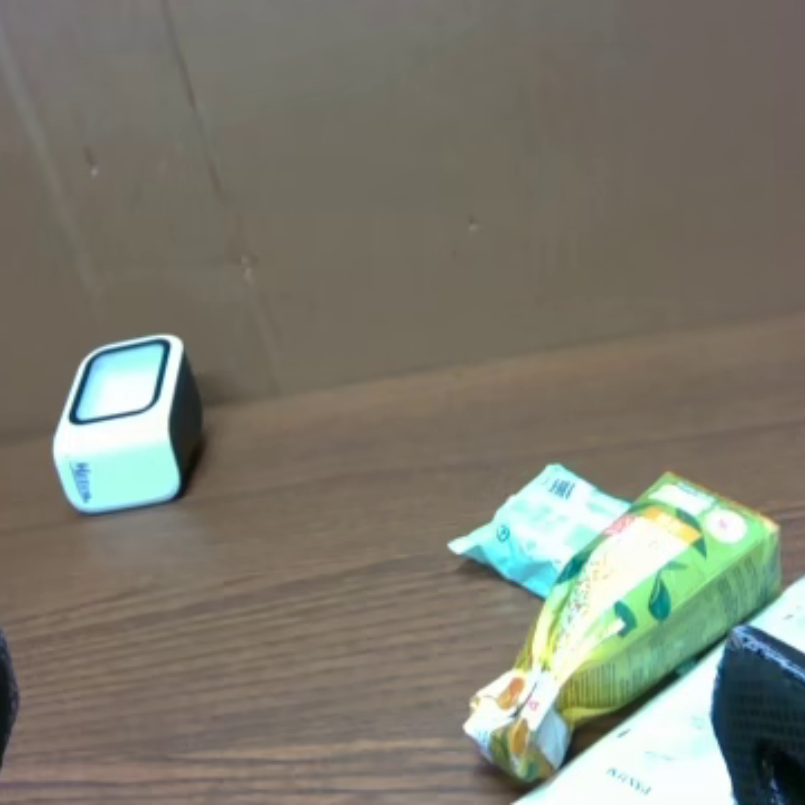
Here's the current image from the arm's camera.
what's the forward distance to the teal wipes packet near <557, 513> from the fingertips along the gripper's axis
I need it in m. Use a full sentence.
The approach depth from the fingertips to the teal wipes packet near <557, 513> is about 0.248 m.
how far sideways is the teal wipes packet near <557, 513> from the tool tip
I need it in m. Use a full sentence.
The TCP must translate sideways to align with the teal wipes packet near <557, 513>, by 0.101 m to the right.
